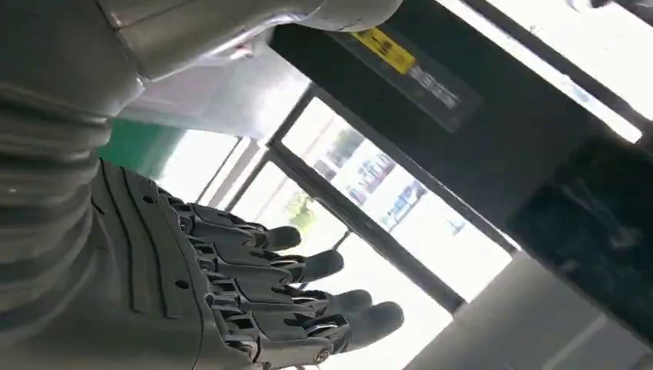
Weighing point (448,75) against point (423,321) for camera distance, the nearer is point (448,75).
Weighing point (440,352) against point (638,292) for camera distance, the nearer is point (638,292).
Weighing point (401,142) against point (567,72) for camera distance, the nearer is point (401,142).
Point (383,45) lies at roughly 37.9 cm from the camera.
Taking depth into account, point (448,75) and point (423,321) are 295.1 cm apart.
The straight-line distance between point (567,72) and point (401,142) is 284.1 cm.
